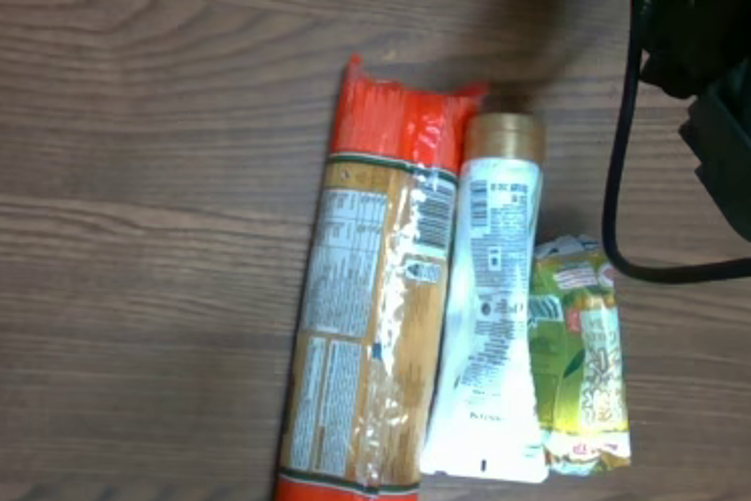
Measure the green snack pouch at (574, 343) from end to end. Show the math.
True size: about 13.9 cm
Edge pixels: (564, 237), (587, 474)
Apparent size = sqrt((587 - 564)^2 + (474 - 237)^2) = 238 px
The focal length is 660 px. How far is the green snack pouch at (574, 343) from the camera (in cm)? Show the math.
Depth = focal length * true size / apparent size = 660 * 13.9 / 238 = 38.5 cm
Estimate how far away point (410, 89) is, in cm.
37.0
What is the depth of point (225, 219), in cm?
38.4
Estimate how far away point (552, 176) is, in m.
0.42
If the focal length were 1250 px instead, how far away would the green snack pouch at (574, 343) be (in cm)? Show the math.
Depth = focal length * true size / apparent size = 1250 * 13.9 / 238 = 73.0 cm
